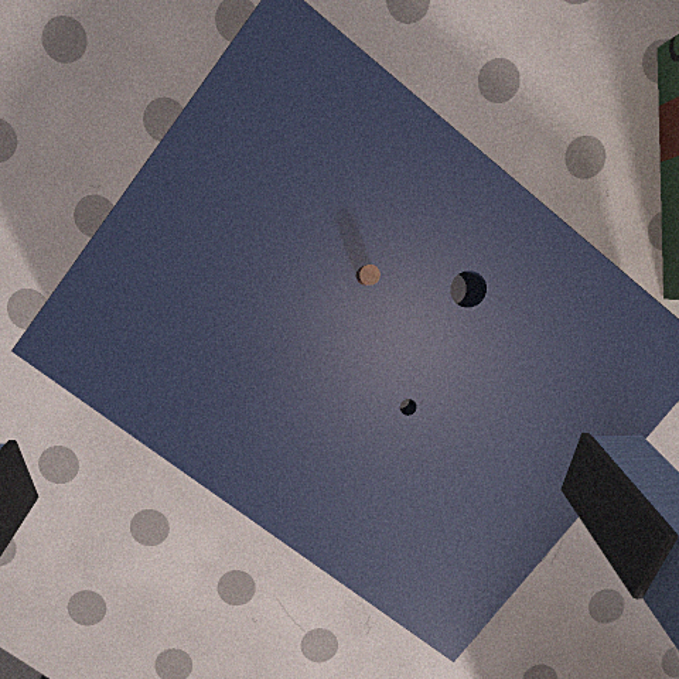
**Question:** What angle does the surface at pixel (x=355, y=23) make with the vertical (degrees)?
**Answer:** 90

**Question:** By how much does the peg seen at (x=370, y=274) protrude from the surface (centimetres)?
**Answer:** 0.8

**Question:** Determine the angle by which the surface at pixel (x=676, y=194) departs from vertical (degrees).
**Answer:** 0

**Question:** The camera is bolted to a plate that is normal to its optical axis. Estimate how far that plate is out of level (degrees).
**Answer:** 9

